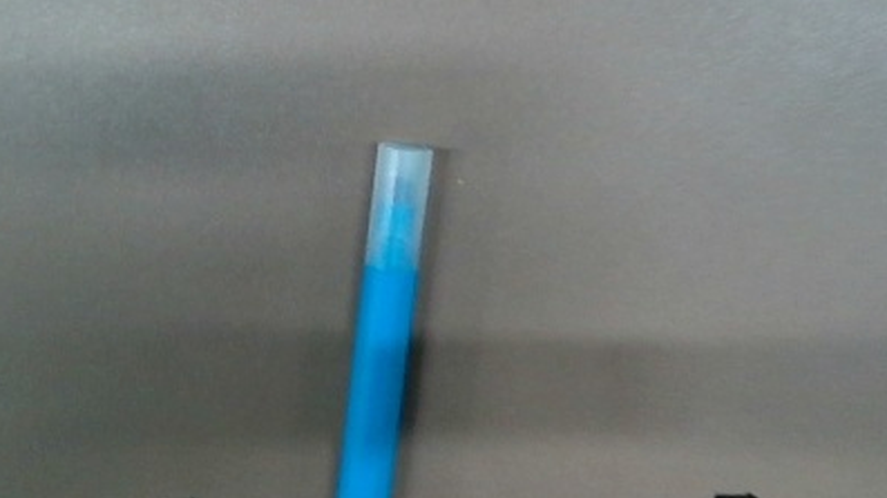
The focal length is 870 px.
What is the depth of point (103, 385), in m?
0.260
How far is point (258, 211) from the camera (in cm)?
25.0
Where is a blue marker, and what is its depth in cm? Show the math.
Position in the image: (380, 374)
Edges: (352, 361), (410, 368)
Size in pixels = √((410 - 352)² + (368 - 361)²) = 58 px
Physical size ≈ 1.6 cm
Distance from the camera = focal length · physical size / size in pixels = 870 · 1.6 / 58 = 24.0 cm
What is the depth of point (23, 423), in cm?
26.3
